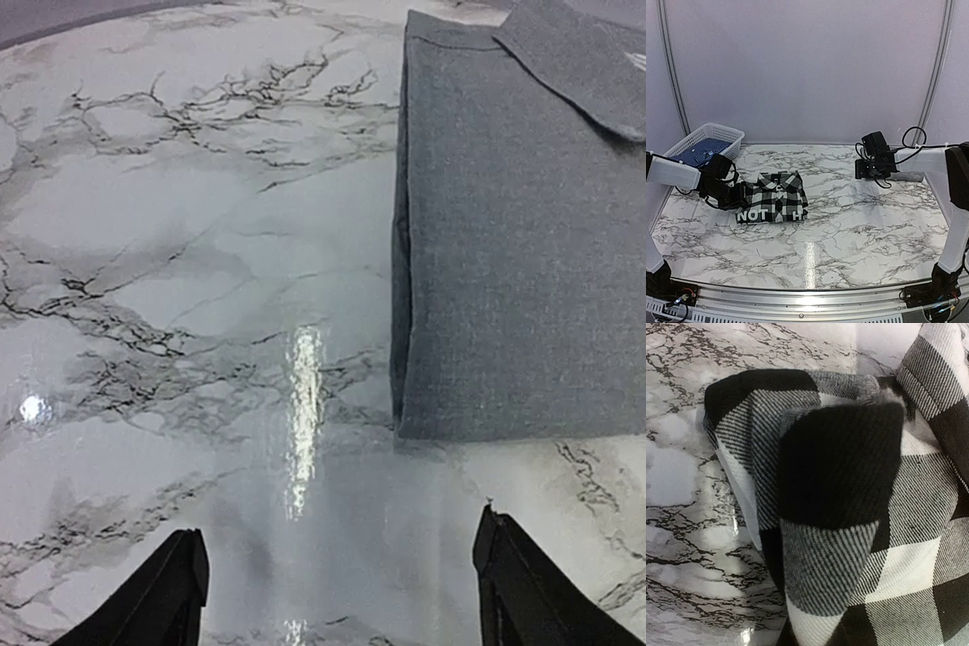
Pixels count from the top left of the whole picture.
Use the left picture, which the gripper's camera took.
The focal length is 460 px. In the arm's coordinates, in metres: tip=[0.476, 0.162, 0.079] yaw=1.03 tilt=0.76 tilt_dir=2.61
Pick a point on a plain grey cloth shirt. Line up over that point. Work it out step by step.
Plain grey cloth shirt: at (551, 243)
Spot straight below the gripper: (329, 517)
Offset right in the picture ≈ 0.082 m
Offset up in the picture ≈ 0.092 m
Picture right, in the arm's axes = (cos(yaw), sin(yaw)) = (cos(1.03), sin(1.03)) = (0.515, 0.857)
Picture up, in the arm's axes = (-sin(yaw), cos(yaw)) = (-0.857, 0.515)
Move = offset right · picture right + offset up · picture up = 0.082 · (0.515, 0.857) + 0.092 · (-0.857, 0.515) = (-0.037, 0.118) m
New position = tip + move = (0.476, 0.162) + (-0.037, 0.118) = (0.439, 0.280) m
Length of the move = √((-0.037)² + 0.118²) = 0.124 m
Lined up to begin with (within 0.02 m)? 0.124 ≥ 0.02, so no
